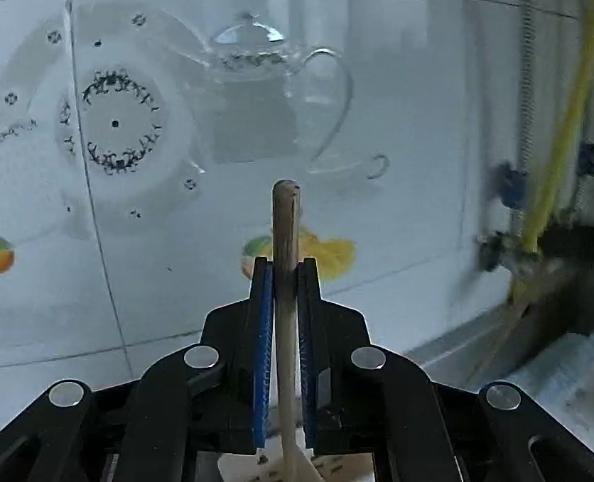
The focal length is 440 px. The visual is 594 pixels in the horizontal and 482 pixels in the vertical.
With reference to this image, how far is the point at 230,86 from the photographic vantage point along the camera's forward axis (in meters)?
0.27

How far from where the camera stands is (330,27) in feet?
0.95

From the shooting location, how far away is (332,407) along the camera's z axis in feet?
0.25

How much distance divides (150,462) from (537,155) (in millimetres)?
516

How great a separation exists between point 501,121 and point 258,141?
26.8 centimetres

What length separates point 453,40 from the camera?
343 millimetres

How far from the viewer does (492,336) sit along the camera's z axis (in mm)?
493

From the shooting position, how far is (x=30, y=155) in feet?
0.76

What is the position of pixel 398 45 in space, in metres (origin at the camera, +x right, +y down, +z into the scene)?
(0.083, -0.154, 0.320)

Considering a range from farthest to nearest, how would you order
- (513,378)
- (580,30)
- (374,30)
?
1. (513,378)
2. (580,30)
3. (374,30)

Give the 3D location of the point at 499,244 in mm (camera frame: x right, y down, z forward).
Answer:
(221, 11, 447)

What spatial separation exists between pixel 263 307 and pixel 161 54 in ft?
0.68

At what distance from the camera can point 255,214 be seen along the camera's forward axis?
1.036 ft

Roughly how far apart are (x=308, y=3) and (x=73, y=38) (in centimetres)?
16.3

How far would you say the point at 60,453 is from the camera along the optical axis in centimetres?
5.8

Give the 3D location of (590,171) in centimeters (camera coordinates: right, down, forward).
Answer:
(35.5, -6.7, 43.9)

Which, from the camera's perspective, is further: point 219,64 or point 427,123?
point 427,123

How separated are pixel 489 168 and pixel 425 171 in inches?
3.73

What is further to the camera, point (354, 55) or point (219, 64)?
point (354, 55)

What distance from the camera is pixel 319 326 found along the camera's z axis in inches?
3.72

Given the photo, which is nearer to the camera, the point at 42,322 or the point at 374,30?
the point at 42,322

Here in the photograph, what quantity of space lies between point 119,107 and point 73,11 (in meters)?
0.07

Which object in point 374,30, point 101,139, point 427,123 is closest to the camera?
point 101,139
